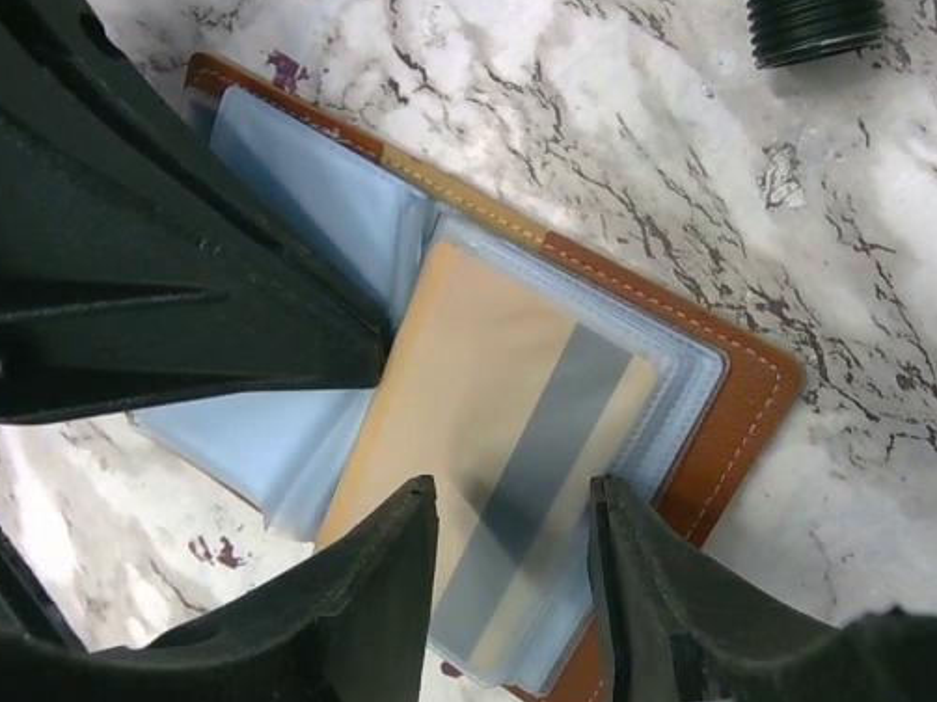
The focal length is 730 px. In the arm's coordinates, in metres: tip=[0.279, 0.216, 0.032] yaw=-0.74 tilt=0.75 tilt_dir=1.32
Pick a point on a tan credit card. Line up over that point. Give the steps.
Tan credit card: at (503, 401)
Where the gripper would land: (531, 482)
Error right in the image ≈ -0.005 m
Error up in the image ≈ 0.017 m
Image right, in the arm's axes = (cos(yaw), sin(yaw)) = (cos(-0.74), sin(-0.74)) = (0.738, -0.674)
Image up, in the arm's axes = (-sin(yaw), cos(yaw)) = (0.674, 0.738)
Move = error right × image right + error up × image up = -0.005 × (0.738, -0.674) + 0.017 × (0.674, 0.738) = (0.008, 0.016) m
Goal = tip + move = (0.279, 0.216) + (0.008, 0.016) = (0.287, 0.232) m
Distance to move = √(0.008² + 0.016²) = 0.018 m
Already lined up (within 0.02 m)? 0.018 < 0.02, so yes
